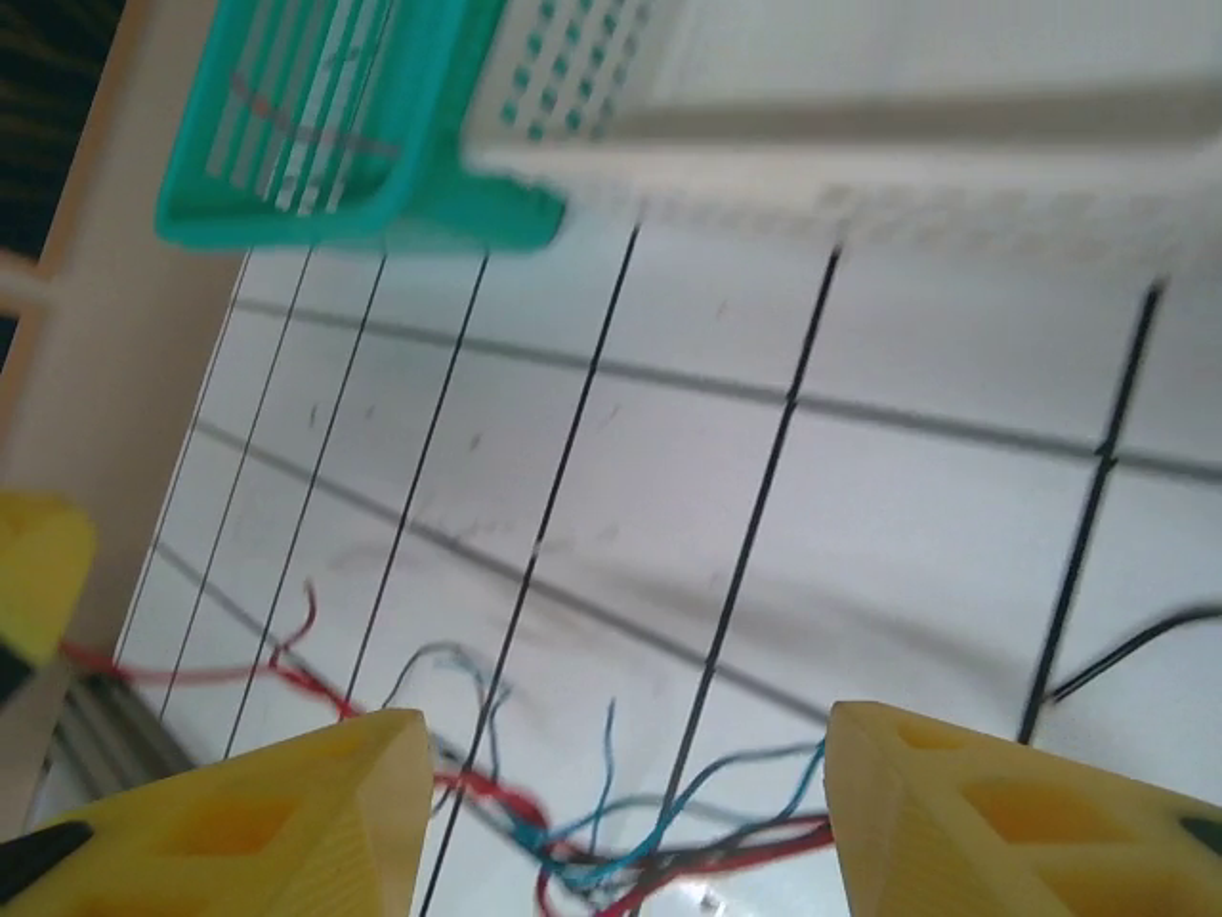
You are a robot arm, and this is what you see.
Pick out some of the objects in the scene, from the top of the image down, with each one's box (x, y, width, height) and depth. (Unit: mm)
- teal plastic basket: [157, 0, 406, 250]; 472 mm
- white plastic basket: [466, 0, 756, 269]; 228 mm
- black cable: [1044, 604, 178, 99]; 188 mm
- blue wire: [437, 651, 75, 130]; 351 mm
- blue wire: [544, 741, 281, 145]; 283 mm
- black cable: [468, 800, 357, 71]; 265 mm
- black cable: [598, 821, 233, 86]; 267 mm

